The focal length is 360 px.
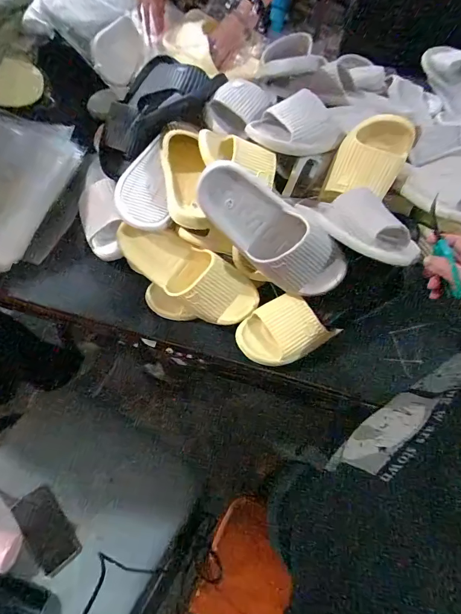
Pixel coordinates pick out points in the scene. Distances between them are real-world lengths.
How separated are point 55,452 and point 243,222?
2.201 ft

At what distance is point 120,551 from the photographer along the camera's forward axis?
0.79 metres

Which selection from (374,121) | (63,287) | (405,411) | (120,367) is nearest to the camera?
(405,411)

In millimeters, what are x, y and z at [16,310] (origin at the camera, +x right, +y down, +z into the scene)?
(-431, 8, 722)

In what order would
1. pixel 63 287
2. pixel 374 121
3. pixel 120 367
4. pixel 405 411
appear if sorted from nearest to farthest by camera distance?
pixel 405 411 → pixel 374 121 → pixel 63 287 → pixel 120 367

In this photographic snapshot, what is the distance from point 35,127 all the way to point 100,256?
0.35m

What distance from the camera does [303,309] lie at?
60.9 cm

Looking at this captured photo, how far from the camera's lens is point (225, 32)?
41.37 inches

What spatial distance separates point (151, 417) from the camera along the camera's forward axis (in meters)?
0.84

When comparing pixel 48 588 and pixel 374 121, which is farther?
pixel 48 588

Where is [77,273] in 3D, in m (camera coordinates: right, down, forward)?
(-0.304, -0.067, 0.713)

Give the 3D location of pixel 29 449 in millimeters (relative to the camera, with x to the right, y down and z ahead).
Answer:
(-446, 316, 797)

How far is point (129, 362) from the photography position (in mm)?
803

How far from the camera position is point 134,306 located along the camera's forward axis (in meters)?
0.74

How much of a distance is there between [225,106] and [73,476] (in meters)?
0.84

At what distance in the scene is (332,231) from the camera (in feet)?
1.78

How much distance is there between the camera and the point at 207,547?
82.1 centimetres

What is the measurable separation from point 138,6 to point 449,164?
108.7cm

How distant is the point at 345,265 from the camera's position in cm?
57.4

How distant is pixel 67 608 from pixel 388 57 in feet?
5.85

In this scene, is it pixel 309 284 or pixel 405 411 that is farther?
pixel 309 284

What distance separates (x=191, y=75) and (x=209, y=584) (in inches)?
40.34

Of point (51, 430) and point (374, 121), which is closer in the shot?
point (374, 121)
